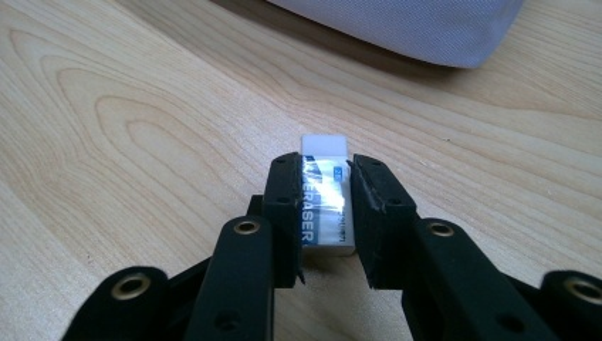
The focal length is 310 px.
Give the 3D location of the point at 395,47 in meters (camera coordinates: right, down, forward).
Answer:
(0.040, -0.052, 0.128)

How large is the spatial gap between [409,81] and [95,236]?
0.14 meters

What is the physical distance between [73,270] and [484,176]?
5.96 inches

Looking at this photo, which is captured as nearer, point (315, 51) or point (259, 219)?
point (259, 219)

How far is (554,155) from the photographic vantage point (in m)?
0.13

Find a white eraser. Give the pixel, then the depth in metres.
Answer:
(325, 195), 0.096 metres

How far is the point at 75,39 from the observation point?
158mm

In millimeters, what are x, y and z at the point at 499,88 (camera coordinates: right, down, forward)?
(95, -39, 145)

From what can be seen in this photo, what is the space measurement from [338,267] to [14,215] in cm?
11.5

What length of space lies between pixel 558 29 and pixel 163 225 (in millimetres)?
224

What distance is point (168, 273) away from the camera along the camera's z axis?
0.10 m

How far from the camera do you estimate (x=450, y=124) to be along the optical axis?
13.3cm

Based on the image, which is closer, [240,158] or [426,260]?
[426,260]

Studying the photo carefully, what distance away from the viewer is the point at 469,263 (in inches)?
2.39

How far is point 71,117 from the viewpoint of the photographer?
13.2 centimetres

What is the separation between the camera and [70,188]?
0.377 ft

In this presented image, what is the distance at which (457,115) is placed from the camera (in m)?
0.14

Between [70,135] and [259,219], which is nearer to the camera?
[259,219]
